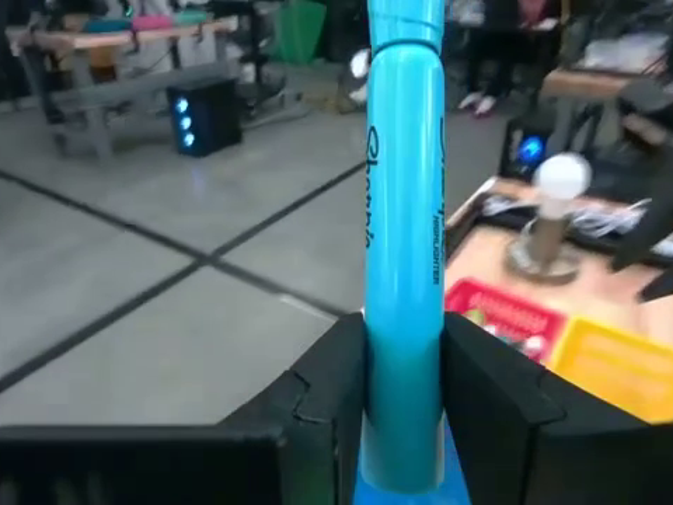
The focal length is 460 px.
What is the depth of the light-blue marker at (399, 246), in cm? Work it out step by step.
Real size ≈ 1.6 cm
Edges: (366, 246), (442, 246)
Size in the image = 442 - 366 = 76 px
Depth = focal length * real size / size in the image = 460 * 1.6 / 76 = 9.7 cm
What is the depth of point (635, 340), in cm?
41.1
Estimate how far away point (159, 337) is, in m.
1.730
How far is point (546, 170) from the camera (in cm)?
55.0
